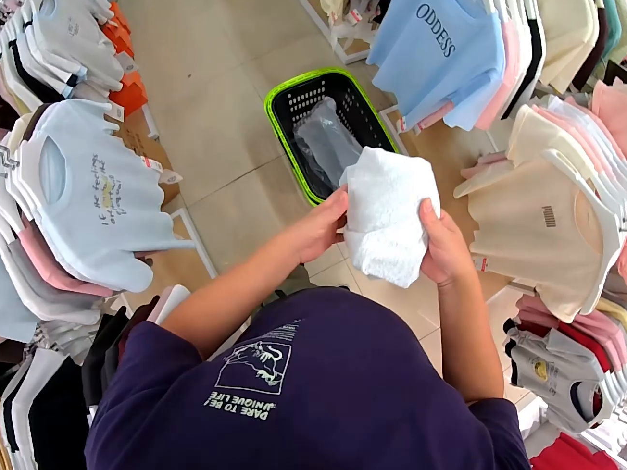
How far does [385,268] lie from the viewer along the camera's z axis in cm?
39.7

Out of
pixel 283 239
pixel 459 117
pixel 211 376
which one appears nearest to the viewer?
pixel 211 376

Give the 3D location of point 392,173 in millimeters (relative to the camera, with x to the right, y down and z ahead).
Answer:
(101, -79, 362)

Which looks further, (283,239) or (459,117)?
(459,117)

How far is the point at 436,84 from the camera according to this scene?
642mm

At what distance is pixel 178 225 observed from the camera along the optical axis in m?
1.315

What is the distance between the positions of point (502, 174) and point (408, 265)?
513mm

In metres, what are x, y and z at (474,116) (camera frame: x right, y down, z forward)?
(0.371, -0.274, 0.569)

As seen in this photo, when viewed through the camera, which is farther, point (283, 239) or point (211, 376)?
point (283, 239)

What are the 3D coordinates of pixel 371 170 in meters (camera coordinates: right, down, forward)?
(0.078, -0.087, 0.387)

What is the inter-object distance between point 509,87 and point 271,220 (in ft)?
3.820

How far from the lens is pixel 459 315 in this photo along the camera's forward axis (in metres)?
0.371

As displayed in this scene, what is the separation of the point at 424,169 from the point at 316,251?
0.209 metres

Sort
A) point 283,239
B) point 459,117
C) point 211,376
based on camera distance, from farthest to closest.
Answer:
point 459,117, point 283,239, point 211,376

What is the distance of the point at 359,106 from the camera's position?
1.062 m

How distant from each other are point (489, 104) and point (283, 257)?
545 mm

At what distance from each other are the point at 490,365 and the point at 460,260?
0.175m

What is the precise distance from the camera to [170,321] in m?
0.366

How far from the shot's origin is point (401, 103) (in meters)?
0.875

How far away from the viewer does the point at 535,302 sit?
78.2 centimetres

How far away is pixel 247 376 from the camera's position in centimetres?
23.8

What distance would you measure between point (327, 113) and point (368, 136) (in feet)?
0.666
